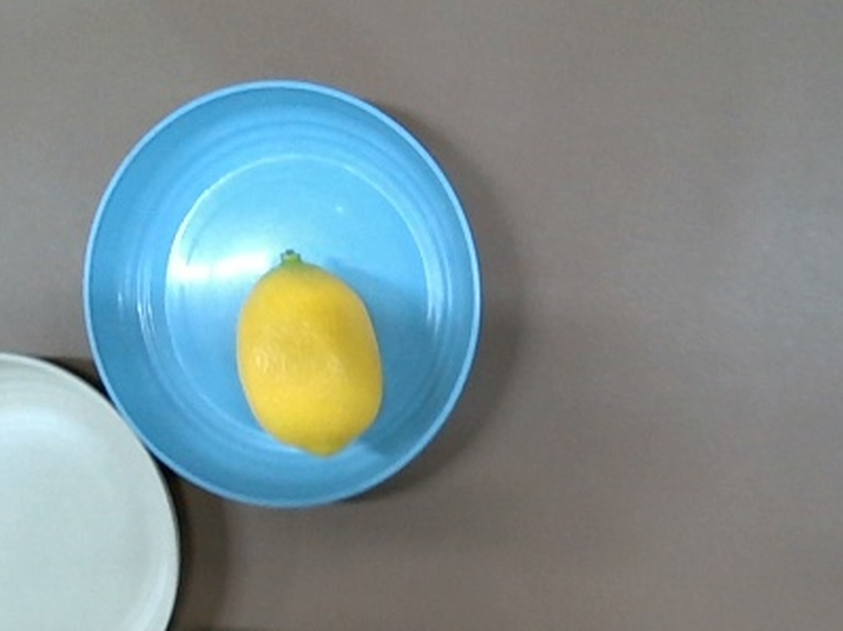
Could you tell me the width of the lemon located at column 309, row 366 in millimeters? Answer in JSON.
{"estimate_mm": 61}
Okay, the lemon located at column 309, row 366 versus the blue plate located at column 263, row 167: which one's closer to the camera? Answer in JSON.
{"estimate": "lemon"}
